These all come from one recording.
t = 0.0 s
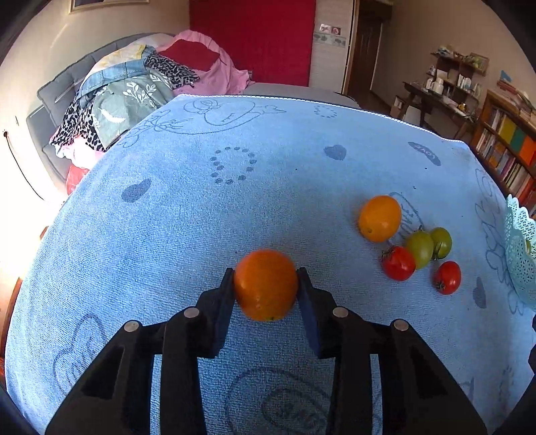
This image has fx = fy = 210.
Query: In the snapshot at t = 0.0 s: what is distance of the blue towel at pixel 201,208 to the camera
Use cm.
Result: 17 centimeters.
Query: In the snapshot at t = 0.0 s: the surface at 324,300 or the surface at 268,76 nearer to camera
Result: The surface at 324,300.
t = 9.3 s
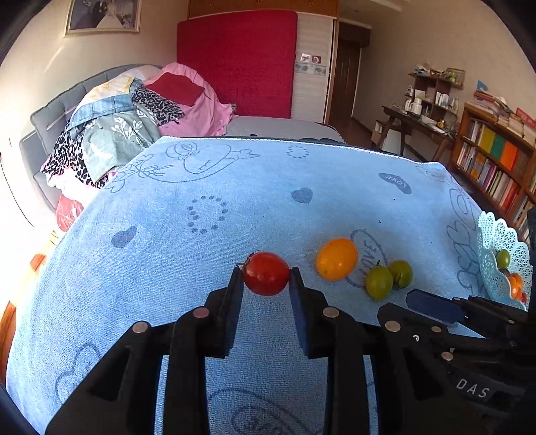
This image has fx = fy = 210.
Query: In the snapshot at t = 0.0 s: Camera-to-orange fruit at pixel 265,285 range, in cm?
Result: 10 centimeters.
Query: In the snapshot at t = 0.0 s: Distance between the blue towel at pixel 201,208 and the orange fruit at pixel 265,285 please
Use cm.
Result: 10 centimeters.
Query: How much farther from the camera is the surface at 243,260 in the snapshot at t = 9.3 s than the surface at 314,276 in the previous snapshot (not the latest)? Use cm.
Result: 6 centimeters.
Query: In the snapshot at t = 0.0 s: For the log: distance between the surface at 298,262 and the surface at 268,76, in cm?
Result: 299 centimeters.
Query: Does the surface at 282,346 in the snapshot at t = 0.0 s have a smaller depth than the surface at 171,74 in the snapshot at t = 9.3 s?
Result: Yes.
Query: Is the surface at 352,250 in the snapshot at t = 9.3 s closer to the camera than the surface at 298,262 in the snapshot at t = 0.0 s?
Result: No.
